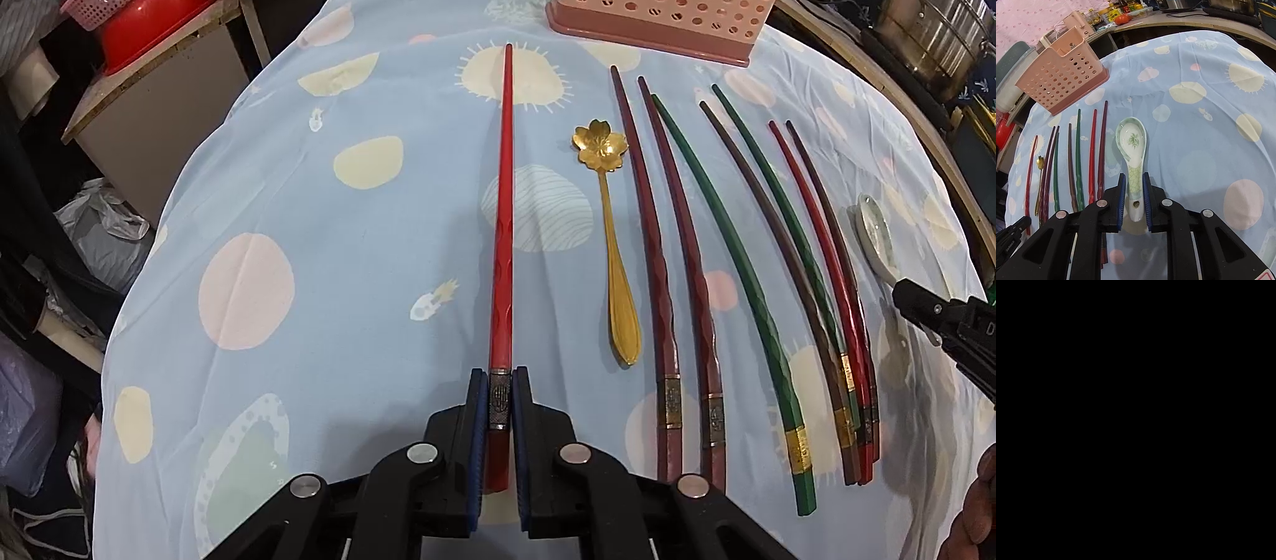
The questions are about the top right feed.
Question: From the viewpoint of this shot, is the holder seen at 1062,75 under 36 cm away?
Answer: Yes.

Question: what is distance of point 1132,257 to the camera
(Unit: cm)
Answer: I'd say 9.5 cm.

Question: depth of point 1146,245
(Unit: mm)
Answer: About 98 mm from the camera.

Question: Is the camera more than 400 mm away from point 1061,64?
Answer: No.

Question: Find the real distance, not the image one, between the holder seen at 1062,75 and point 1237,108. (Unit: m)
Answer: Roughly 0.312 m.

